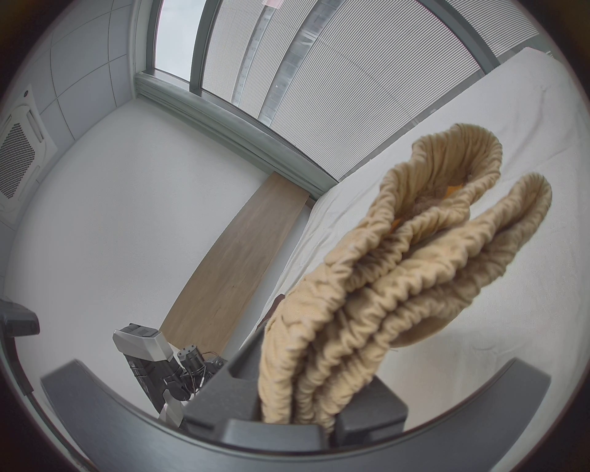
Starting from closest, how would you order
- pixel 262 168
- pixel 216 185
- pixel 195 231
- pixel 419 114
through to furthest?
pixel 419 114 < pixel 195 231 < pixel 216 185 < pixel 262 168

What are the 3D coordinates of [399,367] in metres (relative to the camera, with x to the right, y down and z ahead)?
(0.190, 0.234, 0.201)

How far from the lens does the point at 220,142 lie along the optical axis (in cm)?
124.4

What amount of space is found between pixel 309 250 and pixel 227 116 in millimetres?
1205

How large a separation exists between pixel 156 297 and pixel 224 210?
2.528 ft

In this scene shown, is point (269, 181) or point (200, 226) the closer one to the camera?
point (200, 226)

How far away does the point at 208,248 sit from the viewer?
39.59 inches

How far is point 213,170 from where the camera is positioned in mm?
1179

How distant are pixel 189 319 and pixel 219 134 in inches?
56.75

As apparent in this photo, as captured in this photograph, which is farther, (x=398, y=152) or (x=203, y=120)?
(x=203, y=120)

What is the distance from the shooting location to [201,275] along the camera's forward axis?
886 millimetres

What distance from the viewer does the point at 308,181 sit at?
129.5 cm

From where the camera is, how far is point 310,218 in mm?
1252

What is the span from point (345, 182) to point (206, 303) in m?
1.193

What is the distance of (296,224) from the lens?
1.326 meters

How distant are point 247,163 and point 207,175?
0.378 metres

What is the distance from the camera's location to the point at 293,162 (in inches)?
46.44

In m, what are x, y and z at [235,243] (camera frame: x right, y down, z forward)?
(-0.393, 0.046, 1.032)

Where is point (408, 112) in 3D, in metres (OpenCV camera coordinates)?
(0.669, -0.724, 0.653)

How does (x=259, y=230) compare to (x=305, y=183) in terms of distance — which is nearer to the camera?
(x=259, y=230)

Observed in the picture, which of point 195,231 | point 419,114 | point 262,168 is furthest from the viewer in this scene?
point 262,168

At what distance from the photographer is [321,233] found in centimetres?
88.3

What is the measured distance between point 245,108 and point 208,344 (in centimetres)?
175.7
